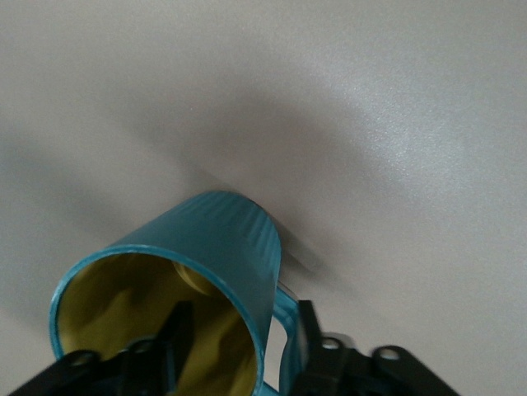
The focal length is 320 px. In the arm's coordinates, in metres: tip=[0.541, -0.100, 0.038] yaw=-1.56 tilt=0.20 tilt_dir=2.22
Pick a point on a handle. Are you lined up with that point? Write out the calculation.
Handle: pixel (286, 307)
Where the gripper would land: (258, 277)
Gap right in the image ≈ 0.019 m
Gap up in the image ≈ -0.016 m
Image right, in the arm's axes = (cos(yaw), sin(yaw)) = (cos(-1.56), sin(-1.56)) = (0.011, -1.000)
Image up, in the arm's axes = (-sin(yaw), cos(yaw)) = (1.000, 0.011)
Move = gap right × image right + gap up × image up = 0.019 × (0.011, -1.000) + (-0.016) × (1.000, 0.011) = (-0.016, -0.019) m
Goal = tip + move = (0.541, -0.100) + (-0.016, -0.019) = (0.525, -0.119) m
Distance to move = √((-0.016)² + (-0.019)²) = 0.025 m
Lined up (within 0.02 m)? 0.025 ≥ 0.02, so no
